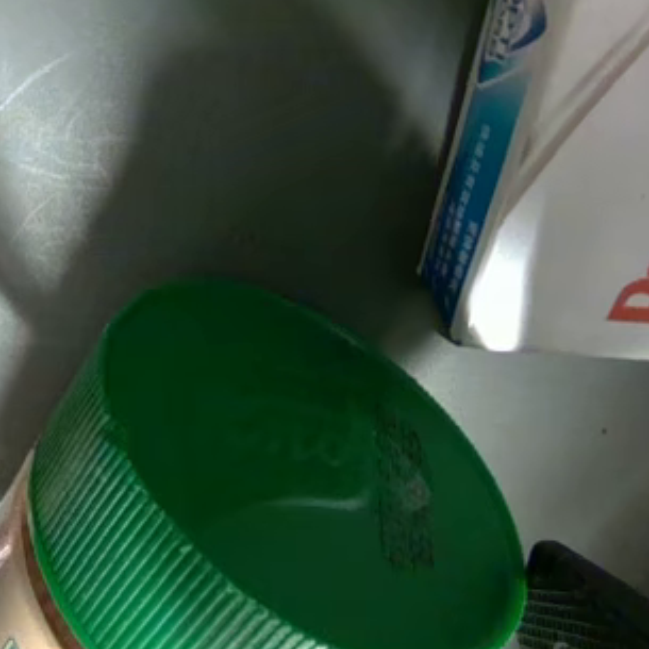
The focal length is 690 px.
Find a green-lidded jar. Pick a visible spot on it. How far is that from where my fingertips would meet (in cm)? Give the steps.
Where the fingertips would meet: at (227, 577), depth ≈ 9.5 cm
Green-lidded jar: at (262, 505), depth ≈ 7.8 cm
Ahead = object depth − fingertip depth = 7.8 − 9.5 = -1.7 cm
Right of the fingertips ≈ 0.4 cm
Down from the fingertips ≈ -1.4 cm
Straight-line distance = √(ahead² + right² + down²) = √((-1.7)² + 0.4² + (-1.4)²) = 2.2 cm
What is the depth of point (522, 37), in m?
0.09
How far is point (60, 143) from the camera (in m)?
0.10
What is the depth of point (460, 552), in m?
0.09
